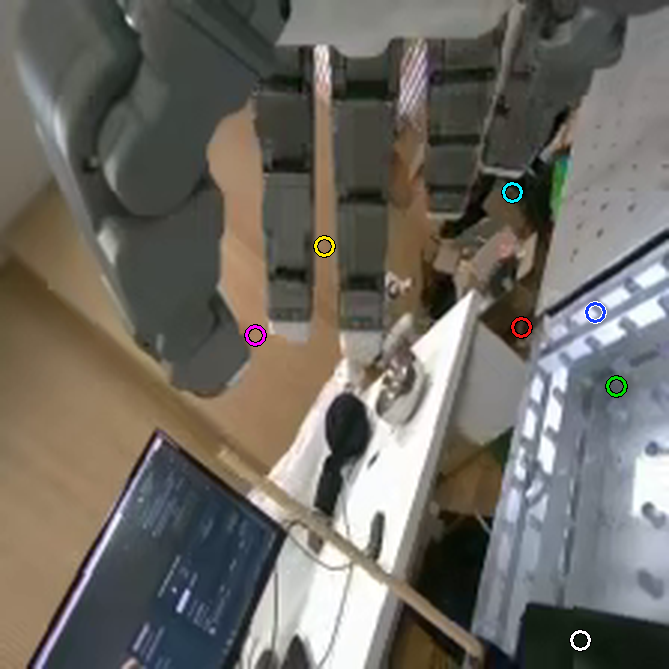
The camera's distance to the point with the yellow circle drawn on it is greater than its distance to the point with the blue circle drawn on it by 295 cm.
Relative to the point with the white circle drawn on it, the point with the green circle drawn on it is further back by 6 cm.
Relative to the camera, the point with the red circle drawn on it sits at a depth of 213 cm.
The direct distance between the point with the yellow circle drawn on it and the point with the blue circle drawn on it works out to 300 cm.
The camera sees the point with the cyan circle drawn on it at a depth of 220 cm.
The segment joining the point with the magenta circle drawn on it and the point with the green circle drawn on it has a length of 258 cm.
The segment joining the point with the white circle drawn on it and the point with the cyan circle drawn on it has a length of 228 cm.
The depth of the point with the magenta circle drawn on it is 273 cm.
